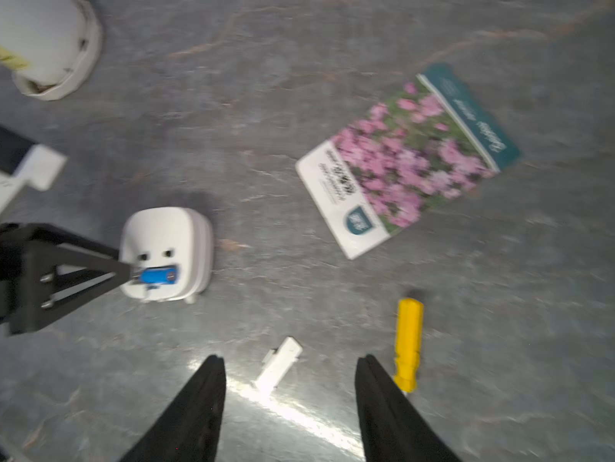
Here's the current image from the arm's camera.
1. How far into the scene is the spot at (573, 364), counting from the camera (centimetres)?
The camera is 21.5 centimetres from the spot at (573, 364).
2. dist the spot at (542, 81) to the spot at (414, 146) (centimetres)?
Roughly 12.4 centimetres.
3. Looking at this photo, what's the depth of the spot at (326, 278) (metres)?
Around 0.257 metres.
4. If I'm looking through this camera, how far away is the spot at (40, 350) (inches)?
Somewhere near 12.2 inches.
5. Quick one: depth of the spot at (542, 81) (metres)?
I'd say 0.249 metres.
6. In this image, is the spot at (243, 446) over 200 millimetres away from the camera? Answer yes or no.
Yes
